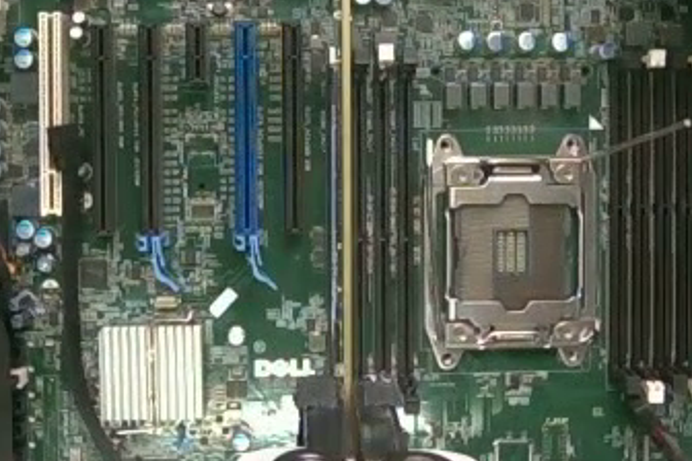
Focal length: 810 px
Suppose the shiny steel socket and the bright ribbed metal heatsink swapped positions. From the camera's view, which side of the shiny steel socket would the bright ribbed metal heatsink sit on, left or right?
right
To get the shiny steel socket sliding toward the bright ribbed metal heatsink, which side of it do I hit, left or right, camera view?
right
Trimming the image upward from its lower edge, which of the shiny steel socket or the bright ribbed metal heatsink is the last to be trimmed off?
the shiny steel socket
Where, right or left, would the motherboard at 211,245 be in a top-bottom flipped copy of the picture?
left
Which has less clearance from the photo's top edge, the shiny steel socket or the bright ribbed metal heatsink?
the shiny steel socket
